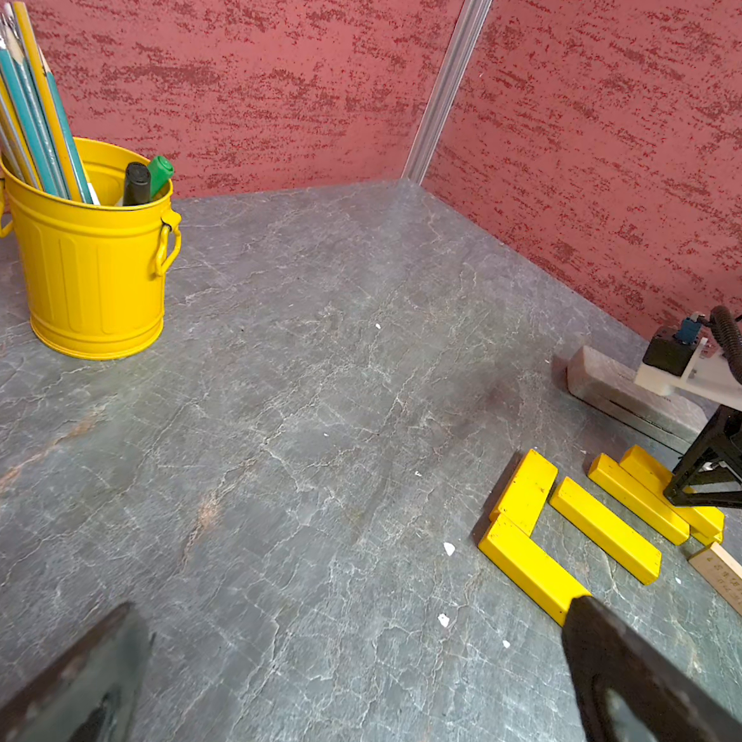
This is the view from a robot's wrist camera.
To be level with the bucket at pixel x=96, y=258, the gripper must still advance 21.2 centimeters.
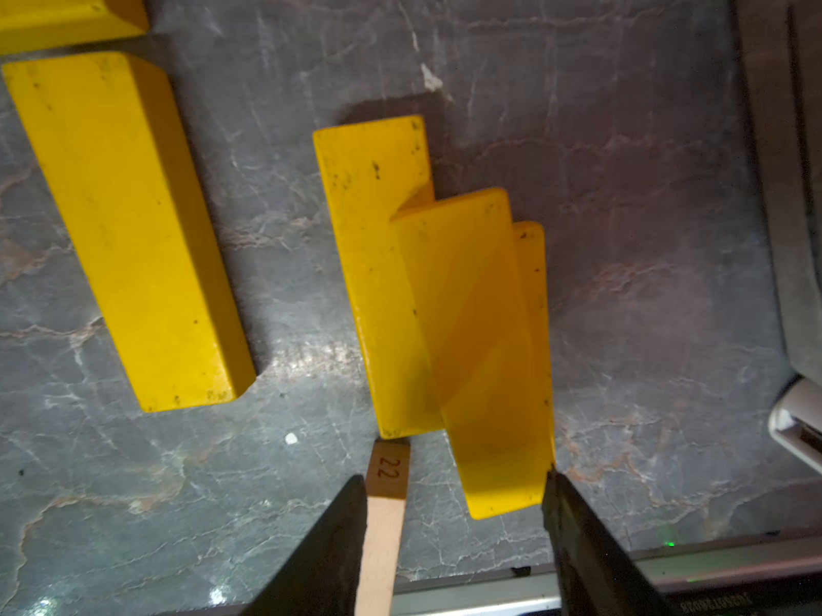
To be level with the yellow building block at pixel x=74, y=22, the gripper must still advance 3.7 centimeters.
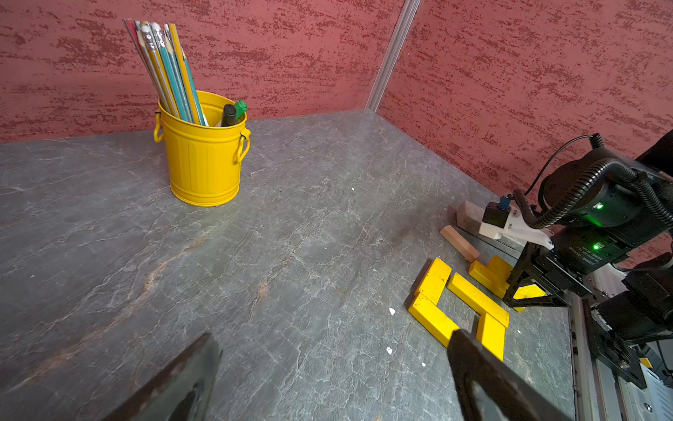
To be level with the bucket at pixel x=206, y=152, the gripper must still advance 22.1 centimeters.
